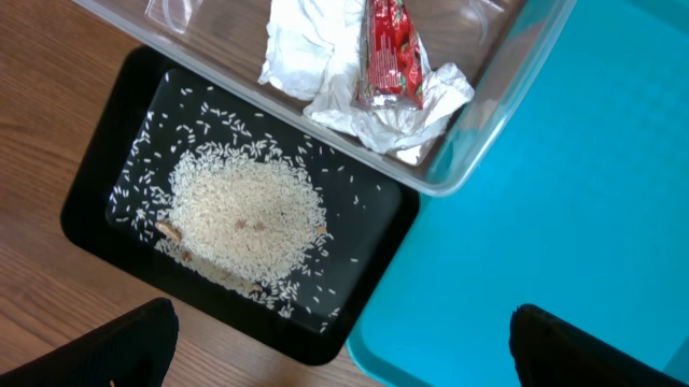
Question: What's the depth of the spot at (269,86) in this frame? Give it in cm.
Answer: about 31.1 cm

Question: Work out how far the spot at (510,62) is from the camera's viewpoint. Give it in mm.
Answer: about 240 mm

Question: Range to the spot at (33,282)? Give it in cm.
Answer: about 35.0 cm

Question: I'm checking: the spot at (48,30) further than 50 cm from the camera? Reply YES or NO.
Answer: NO

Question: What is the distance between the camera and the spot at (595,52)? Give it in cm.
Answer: about 30.0 cm

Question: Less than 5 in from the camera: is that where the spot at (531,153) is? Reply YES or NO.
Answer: NO

